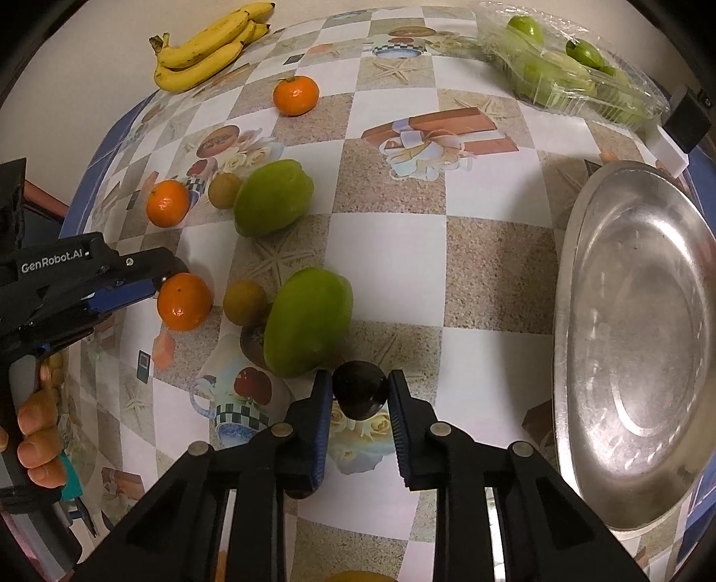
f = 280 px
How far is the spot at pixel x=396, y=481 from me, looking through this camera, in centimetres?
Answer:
12.0
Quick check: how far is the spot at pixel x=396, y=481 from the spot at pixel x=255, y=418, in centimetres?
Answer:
8.5
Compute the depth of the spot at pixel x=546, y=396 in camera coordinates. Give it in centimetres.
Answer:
11.0
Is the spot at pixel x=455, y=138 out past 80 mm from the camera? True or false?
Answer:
True
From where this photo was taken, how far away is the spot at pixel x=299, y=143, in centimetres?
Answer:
17.2
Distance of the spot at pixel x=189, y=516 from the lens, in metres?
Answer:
0.040
